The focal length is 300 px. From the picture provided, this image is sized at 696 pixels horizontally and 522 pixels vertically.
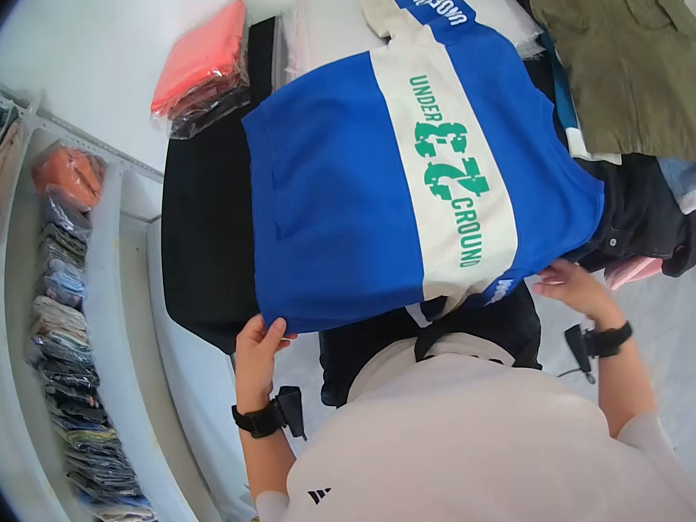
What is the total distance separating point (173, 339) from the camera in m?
1.05

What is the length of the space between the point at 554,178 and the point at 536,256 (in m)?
0.11

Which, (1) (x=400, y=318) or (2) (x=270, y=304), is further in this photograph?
(1) (x=400, y=318)

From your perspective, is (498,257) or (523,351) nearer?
(498,257)

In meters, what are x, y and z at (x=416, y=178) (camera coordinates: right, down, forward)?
(0.082, -0.101, 0.354)

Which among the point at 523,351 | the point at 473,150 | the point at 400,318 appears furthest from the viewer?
the point at 400,318

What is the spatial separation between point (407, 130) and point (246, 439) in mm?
453

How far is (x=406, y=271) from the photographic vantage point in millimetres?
363

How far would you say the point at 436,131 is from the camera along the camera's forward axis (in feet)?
1.17

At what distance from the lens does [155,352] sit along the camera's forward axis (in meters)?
1.14

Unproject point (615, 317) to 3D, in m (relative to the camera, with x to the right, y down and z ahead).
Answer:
(0.338, 0.075, 0.266)

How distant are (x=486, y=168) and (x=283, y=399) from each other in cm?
39.6

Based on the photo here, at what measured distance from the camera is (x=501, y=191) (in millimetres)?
324

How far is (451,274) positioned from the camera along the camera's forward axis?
35.3 cm

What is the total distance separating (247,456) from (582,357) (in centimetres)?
48.2

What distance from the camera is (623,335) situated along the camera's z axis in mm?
248

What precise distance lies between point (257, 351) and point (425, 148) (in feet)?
1.09

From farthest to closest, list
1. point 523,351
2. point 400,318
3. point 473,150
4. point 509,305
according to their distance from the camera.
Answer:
point 400,318 > point 509,305 > point 523,351 > point 473,150

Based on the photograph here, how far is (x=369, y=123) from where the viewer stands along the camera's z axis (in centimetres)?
37.5

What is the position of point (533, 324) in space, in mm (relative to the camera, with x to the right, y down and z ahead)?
(341, 121, 474)

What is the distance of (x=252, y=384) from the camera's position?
34.2 cm

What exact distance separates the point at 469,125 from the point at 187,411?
1348 millimetres

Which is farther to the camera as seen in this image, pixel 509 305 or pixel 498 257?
pixel 509 305
